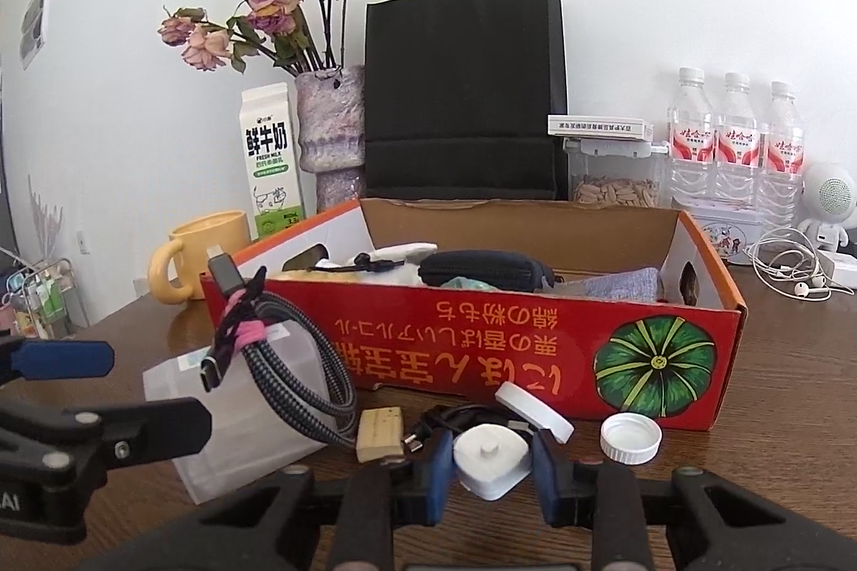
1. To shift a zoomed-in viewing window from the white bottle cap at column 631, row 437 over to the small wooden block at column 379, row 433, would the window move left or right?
left
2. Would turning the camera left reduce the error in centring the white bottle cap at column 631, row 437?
no
